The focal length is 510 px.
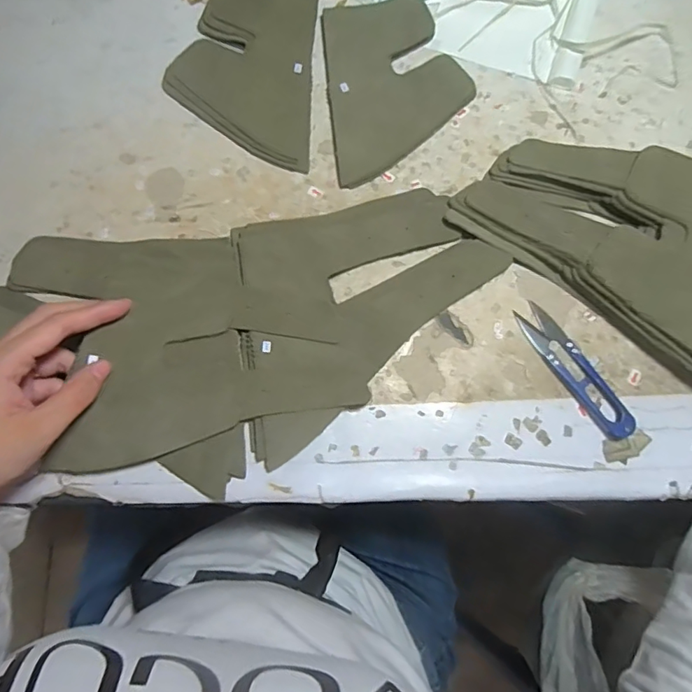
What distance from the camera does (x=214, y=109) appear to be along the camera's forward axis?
14.72 inches

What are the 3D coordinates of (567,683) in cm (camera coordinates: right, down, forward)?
(16.2, 24.7, 40.4)

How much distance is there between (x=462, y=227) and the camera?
36.7cm

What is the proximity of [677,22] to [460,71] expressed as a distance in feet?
0.592

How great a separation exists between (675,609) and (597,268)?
215 millimetres

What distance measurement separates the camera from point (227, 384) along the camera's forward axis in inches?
13.35

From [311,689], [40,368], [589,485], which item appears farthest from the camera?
[589,485]

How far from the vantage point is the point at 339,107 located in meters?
0.384

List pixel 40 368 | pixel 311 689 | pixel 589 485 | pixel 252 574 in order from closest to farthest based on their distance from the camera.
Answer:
pixel 311 689, pixel 40 368, pixel 589 485, pixel 252 574

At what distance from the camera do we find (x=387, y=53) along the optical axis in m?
0.396

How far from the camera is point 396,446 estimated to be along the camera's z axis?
0.348 m

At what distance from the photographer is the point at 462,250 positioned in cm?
36.3

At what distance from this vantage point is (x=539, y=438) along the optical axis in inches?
13.84

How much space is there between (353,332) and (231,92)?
20.5 centimetres

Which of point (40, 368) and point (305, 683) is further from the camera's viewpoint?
point (40, 368)

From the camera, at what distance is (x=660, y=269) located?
34.0 centimetres

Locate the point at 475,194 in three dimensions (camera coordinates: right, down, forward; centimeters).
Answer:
(9.3, -11.0, 37.1)

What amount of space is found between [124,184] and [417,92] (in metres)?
0.235

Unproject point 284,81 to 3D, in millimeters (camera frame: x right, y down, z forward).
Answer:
(-48, -206, 383)

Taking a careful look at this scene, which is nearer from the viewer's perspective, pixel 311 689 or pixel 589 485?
pixel 311 689

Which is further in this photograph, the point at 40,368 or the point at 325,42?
the point at 325,42

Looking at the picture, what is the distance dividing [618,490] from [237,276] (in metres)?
0.288

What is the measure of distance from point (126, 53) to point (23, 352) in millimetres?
269
